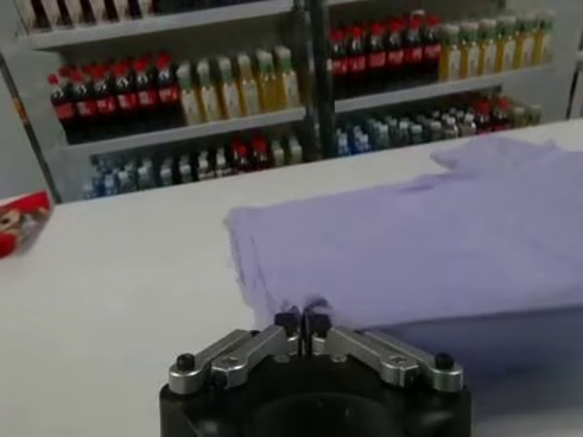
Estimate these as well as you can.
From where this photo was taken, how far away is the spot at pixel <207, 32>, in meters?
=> 1.524 meters, roughly.
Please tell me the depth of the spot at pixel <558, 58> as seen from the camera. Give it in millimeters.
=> Maybe 1501 millimeters.
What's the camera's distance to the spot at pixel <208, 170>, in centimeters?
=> It's roughly 143.4 centimeters from the lens.
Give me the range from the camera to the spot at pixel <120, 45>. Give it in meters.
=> Roughly 1.486 meters.
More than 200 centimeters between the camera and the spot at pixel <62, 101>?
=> no
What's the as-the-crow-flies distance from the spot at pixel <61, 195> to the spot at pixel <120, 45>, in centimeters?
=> I get 63.2 centimeters.
